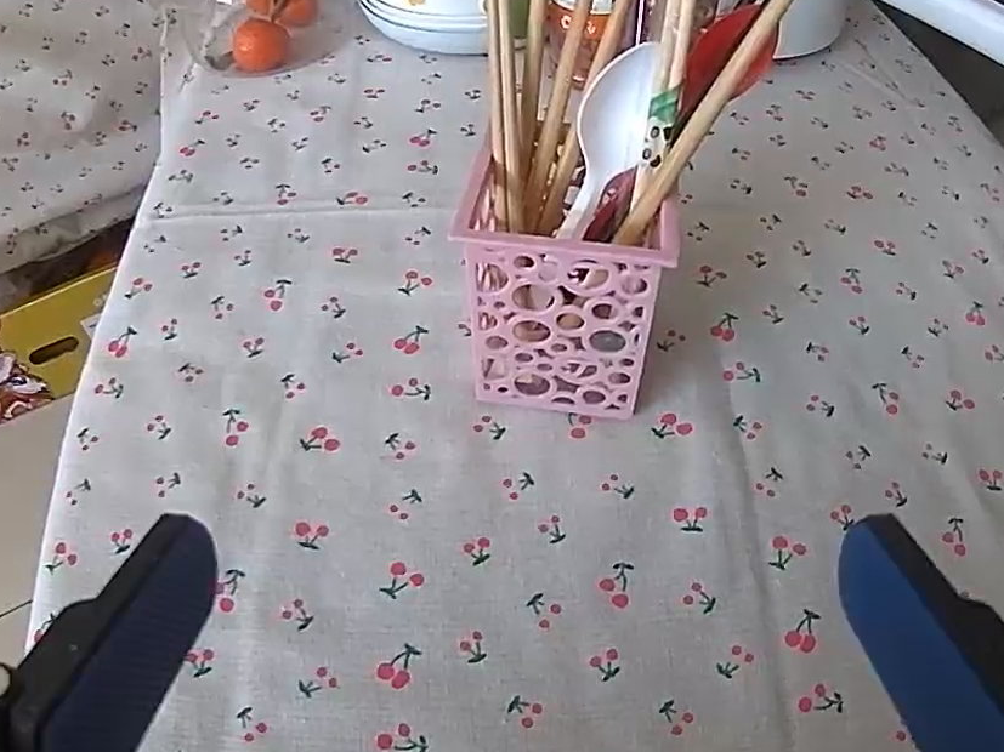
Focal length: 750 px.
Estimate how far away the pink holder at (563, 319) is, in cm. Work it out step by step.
Physical size ≈ 6.8 cm
Opposite edges: (469, 282), (652, 321)
Apparent size = √((652 − 469)² + (321 − 282)²) = 187 px
Distance from the camera = focal length × physical size ÷ apparent size = 750 × 6.8 ÷ 187 = 27.3 cm
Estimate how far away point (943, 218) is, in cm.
40.9
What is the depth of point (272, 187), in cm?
41.2
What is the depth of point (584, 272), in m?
0.259
